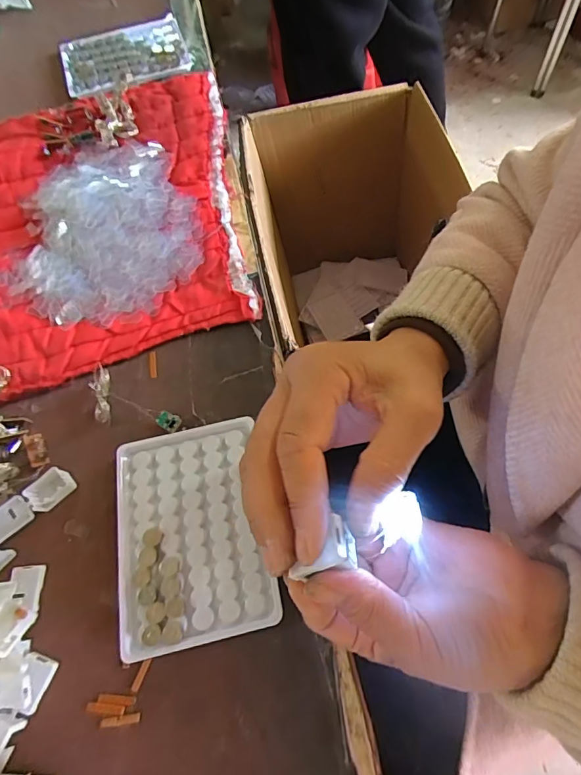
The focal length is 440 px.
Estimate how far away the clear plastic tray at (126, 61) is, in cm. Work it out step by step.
Edges: (62, 72), (185, 41)
Real size ≈ 13.9 cm
Size in the image = √((185 - 62)² + (72 - 41)²) = 127 px
Distance from the camera = focal length · real size / size in the image = 440 · 13.9 / 127 = 48.2 cm
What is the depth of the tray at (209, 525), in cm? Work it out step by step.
Edges: (201, 426), (201, 646)
Real size ≈ 14.2 cm
Size in the image = 646 - 426 = 220 px
Distance from the camera = focal length · real size / size in the image = 440 · 14.2 / 220 = 28.4 cm
